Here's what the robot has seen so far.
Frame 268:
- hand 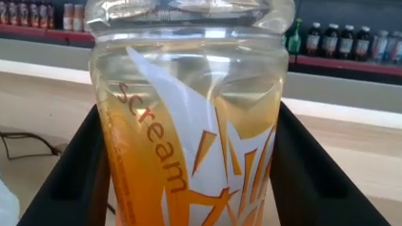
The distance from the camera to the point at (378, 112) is 346 mm.
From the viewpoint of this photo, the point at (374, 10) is 1815 mm away.
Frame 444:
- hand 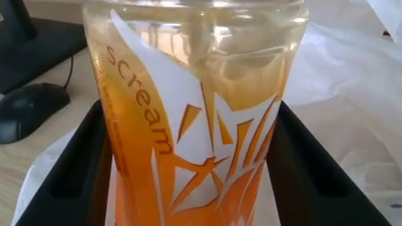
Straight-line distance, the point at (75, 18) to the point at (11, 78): 181 mm.
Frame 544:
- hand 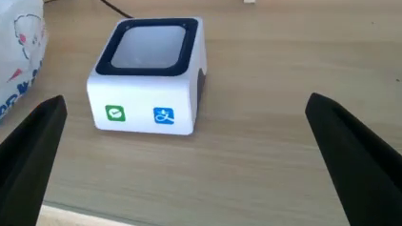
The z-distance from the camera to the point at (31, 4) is 339 mm.
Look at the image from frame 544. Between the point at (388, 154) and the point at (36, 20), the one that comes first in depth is the point at (388, 154).
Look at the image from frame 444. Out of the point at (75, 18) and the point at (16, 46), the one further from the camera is the point at (75, 18).
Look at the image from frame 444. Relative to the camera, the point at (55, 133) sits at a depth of 274 mm.
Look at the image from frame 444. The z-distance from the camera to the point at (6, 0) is 384 mm.
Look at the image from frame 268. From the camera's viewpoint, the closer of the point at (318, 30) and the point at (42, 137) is the point at (42, 137).
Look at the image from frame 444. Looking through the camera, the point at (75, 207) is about 73 mm away.
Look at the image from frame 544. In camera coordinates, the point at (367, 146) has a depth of 101 mm.
